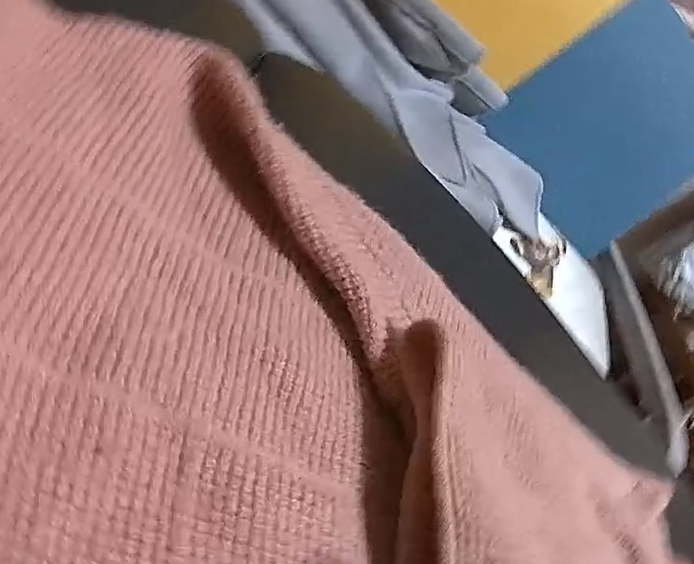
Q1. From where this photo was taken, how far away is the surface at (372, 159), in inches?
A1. 13.0 inches

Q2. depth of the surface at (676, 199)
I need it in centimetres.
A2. 125.3 centimetres

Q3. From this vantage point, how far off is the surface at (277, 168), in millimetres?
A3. 189 millimetres

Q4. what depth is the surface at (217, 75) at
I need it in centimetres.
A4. 19.4 centimetres

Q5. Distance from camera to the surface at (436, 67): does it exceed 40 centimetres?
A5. yes

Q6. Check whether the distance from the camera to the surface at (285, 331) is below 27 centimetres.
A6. yes

